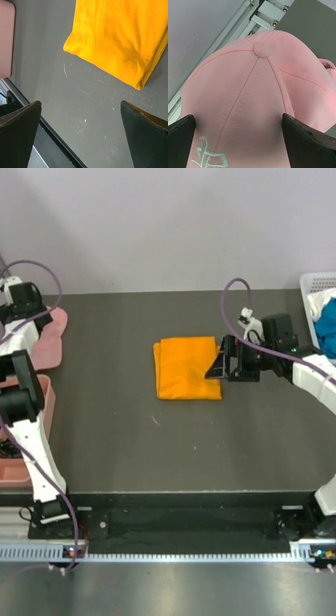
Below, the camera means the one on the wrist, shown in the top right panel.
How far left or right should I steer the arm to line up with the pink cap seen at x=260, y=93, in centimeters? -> right 1.9 cm
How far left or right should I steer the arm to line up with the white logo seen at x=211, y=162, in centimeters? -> left 2.2 cm
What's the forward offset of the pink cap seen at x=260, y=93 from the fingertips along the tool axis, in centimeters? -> ~1.1 cm
